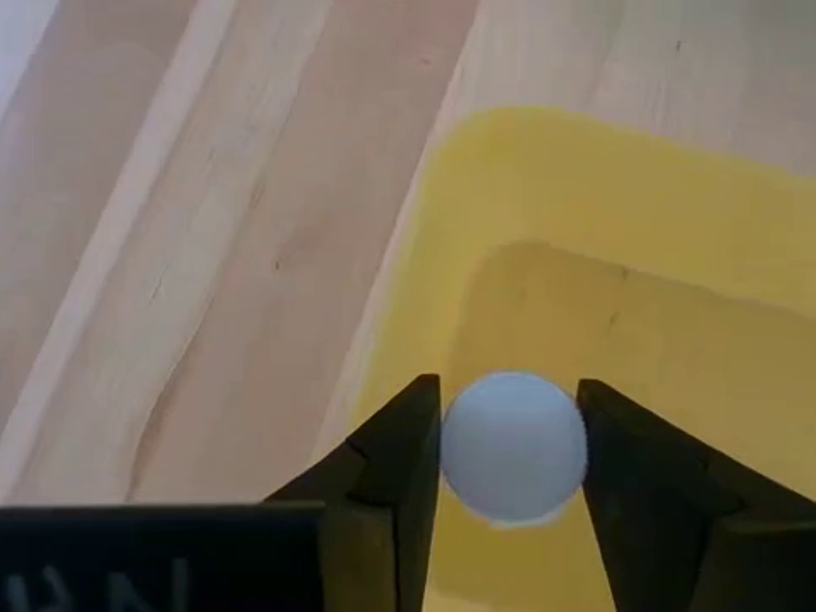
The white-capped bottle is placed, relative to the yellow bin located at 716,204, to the left in this shot.
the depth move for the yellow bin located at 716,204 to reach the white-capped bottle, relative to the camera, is closer
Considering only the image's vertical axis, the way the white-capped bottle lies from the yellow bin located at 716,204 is down.
